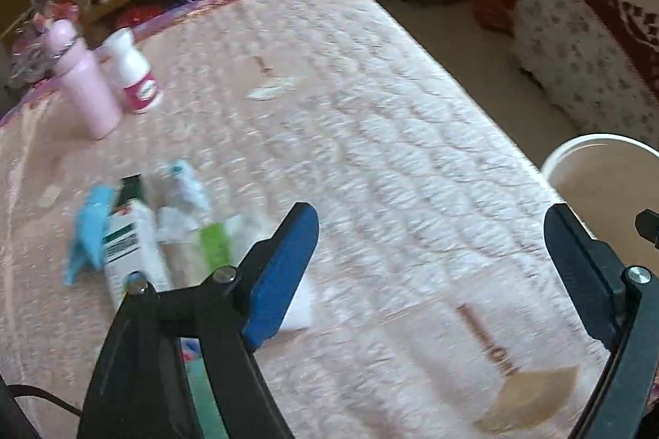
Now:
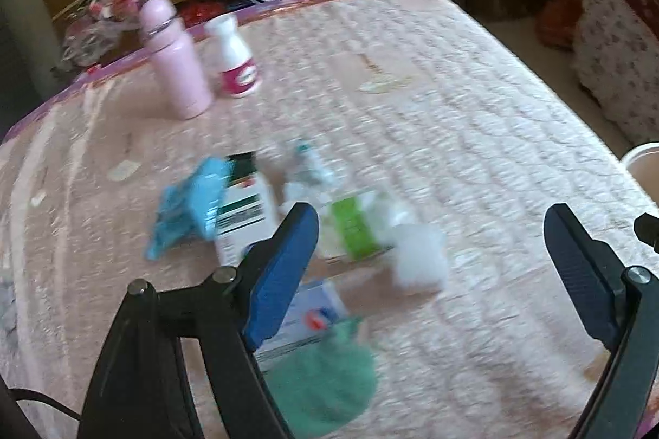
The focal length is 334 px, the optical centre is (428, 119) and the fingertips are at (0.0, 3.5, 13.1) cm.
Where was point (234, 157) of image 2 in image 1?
[125, 180]
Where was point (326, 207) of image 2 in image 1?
[195, 233]
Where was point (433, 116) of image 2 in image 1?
[317, 123]
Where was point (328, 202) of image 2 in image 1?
[196, 229]
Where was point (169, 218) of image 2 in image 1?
[74, 246]
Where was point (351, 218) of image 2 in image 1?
[219, 245]
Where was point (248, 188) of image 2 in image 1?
[126, 216]
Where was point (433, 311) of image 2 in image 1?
[301, 347]
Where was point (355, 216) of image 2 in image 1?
[223, 243]
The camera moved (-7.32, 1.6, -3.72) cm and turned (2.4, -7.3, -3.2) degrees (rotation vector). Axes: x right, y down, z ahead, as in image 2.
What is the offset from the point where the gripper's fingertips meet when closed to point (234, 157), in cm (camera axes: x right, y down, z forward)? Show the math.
Same point in image 1: (125, 180)
Lens distortion: too large to triangulate
Depth by eye: about 28.7 cm
Right of the camera: about -19.2 cm
Down from the camera: about 3.7 cm
From the fingertips = (right, down, depth) - fingertips = (-19.2, 3.7, 28.7) - (0.0, 3.5, 13.1) = (-19.2, 0.2, 15.6) cm
Between the fingers? no
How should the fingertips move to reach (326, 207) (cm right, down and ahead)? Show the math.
Same point in image 1: (195, 233)
Lens distortion: too large to triangulate
Depth by eye: about 25.0 cm
Right of the camera: about -8.1 cm
Down from the camera: about 7.0 cm
From the fingertips = (right, down, depth) - fingertips = (-8.1, 7.0, 25.0) - (0.0, 3.5, 13.1) = (-8.1, 3.5, 11.9) cm
Between the fingers? no
